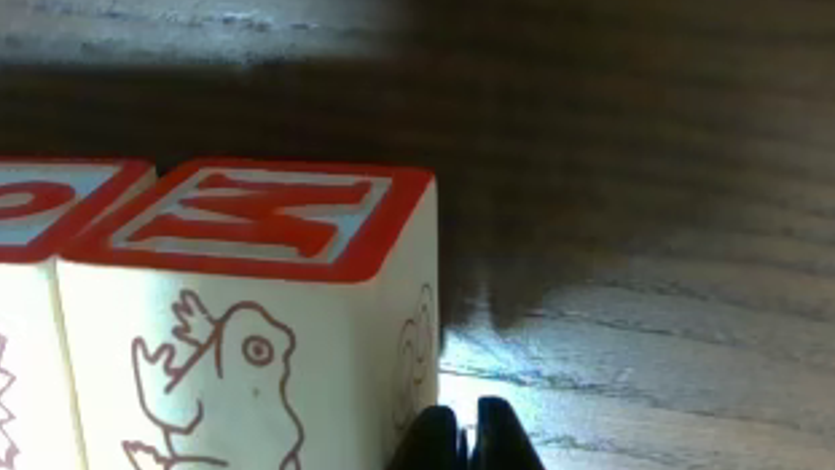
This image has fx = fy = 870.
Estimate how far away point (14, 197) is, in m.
0.092
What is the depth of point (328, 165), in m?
0.100
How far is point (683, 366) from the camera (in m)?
0.110
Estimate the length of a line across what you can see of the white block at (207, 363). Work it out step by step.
Actual span: about 3.5 cm
Endpoints: (73, 363), (433, 363)
Span in the image = 433 - 73 = 360 px
